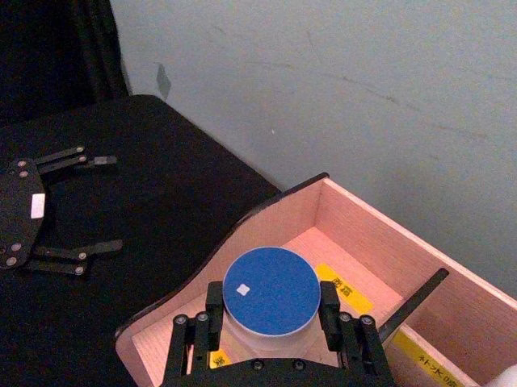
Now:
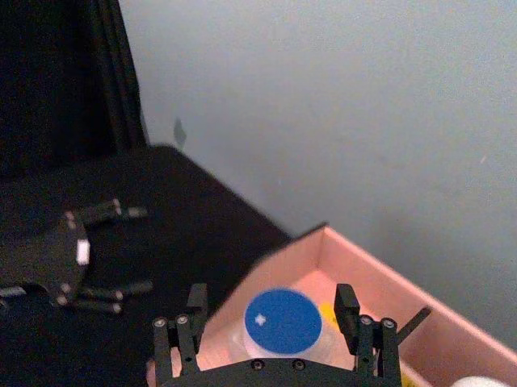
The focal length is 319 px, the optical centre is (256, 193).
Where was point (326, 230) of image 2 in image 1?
[325, 182]
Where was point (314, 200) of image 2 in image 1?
[310, 152]
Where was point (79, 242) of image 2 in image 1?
[33, 195]
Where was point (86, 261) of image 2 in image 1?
[41, 216]
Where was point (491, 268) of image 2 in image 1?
[512, 226]
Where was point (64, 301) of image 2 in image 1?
[14, 262]
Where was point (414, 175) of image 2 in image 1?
[430, 118]
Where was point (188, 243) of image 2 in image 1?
[171, 200]
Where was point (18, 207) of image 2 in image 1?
out of view
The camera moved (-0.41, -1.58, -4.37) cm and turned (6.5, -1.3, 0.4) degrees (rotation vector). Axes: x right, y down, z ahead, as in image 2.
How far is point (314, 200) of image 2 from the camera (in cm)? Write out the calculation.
In image 1: (310, 152)
Lens distortion: small
Corrected for the turn = (310, 152) rotated by (-6.5, 1.3, -0.4) degrees = (317, 188)
Shift in y = 188 - 200 = -12 px
Pixels from centre = 188 - 193 = -5 px
Depth = (focal length * move down - pixels from centre * move ahead) / shift = (319 * (-1.58) - (-5) * (-4.37)) / (-12) = (-504.02 - 21.85) / (-12) = -525.87 / (-12) = 43.8 cm
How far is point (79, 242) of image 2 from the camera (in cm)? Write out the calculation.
In image 1: (33, 195)
Lens distortion: small
Corrected for the turn = (33, 195) rotated by (-6.5, 1.3, -0.4) degrees = (42, 233)
Shift in x = 42 - 79 = -37 px
Pixels from centre = 42 - 256 = -214 px
Depth = (focal length * move right - pixels from centre * move ahead) / shift = (319 * (-0.41) - (-214) * (-4.37)) / (-37) = (-130.79 - 935.18) / (-37) = -1065.97 / (-37) = 28.8 cm
